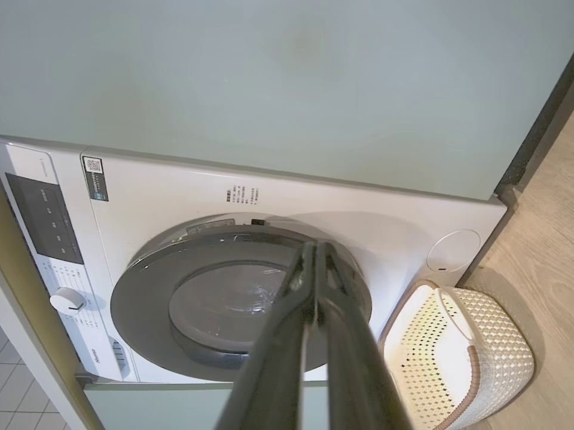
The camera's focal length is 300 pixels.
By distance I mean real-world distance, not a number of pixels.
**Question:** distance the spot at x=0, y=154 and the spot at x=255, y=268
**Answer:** 38.7 centimetres

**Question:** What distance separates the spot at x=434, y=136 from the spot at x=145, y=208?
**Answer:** 43.1 centimetres

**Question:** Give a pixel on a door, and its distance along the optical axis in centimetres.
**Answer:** x=146, y=298, 53.5 centimetres

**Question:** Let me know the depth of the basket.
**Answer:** 42.0 centimetres

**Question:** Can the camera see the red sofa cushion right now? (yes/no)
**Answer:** No

